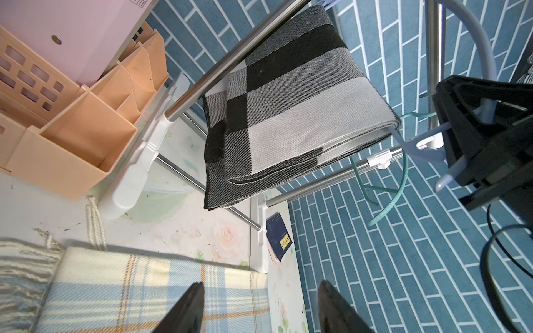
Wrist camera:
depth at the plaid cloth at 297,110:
0.27 meters
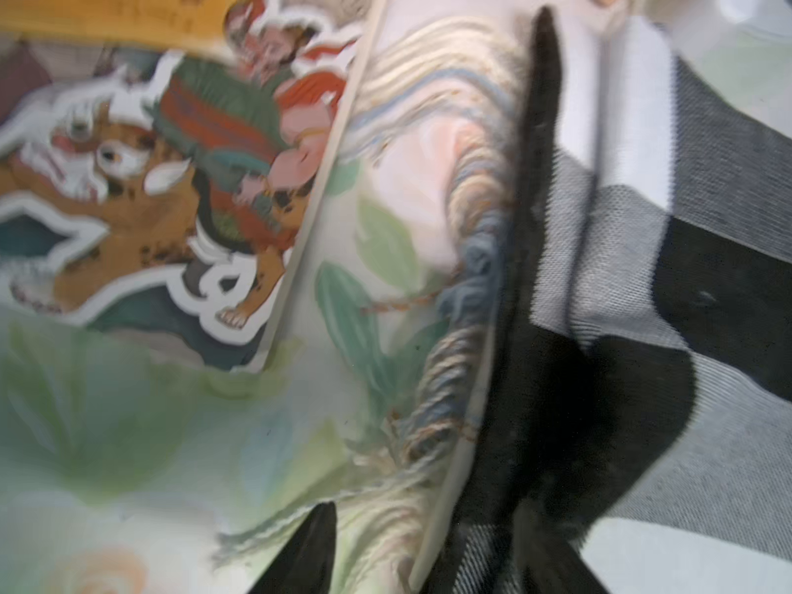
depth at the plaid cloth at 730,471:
0.15 meters
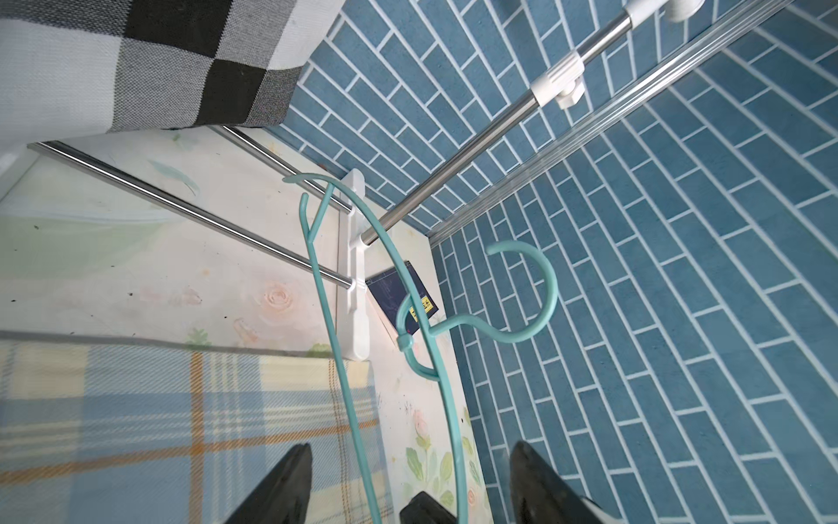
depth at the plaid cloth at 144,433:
0.24 meters
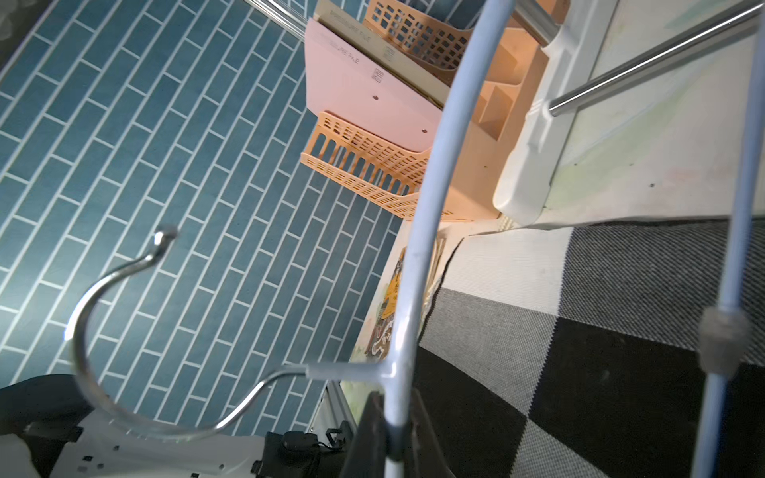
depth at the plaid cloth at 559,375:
0.19 meters
